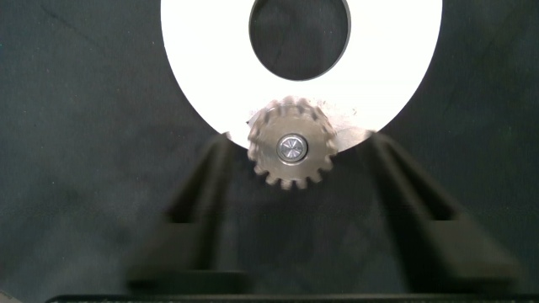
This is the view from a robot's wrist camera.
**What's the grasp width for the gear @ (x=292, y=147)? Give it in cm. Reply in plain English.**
The gear @ (x=292, y=147) measures 3.7 centimetres across.

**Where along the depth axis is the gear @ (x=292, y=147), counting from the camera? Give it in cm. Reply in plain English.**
Looking through the camera, the gear @ (x=292, y=147) is about 11.8 centimetres away.

